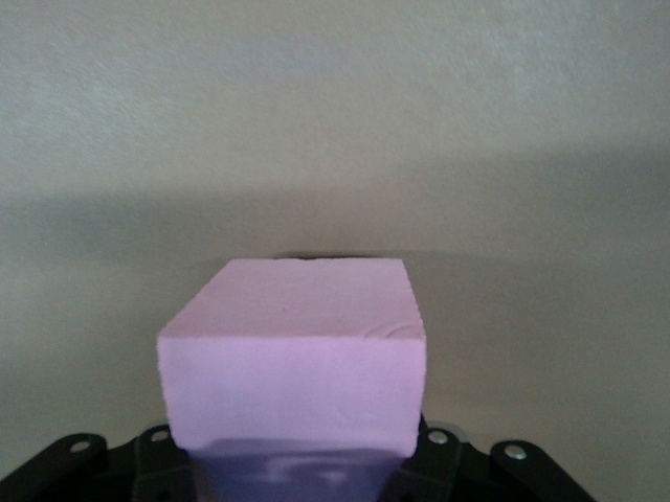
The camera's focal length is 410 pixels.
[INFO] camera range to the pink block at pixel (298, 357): 9.4 cm
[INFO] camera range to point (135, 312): 17.5 cm
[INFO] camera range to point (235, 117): 15.1 cm
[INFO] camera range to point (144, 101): 15.0 cm
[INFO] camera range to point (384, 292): 11.8 cm
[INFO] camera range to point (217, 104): 14.9 cm
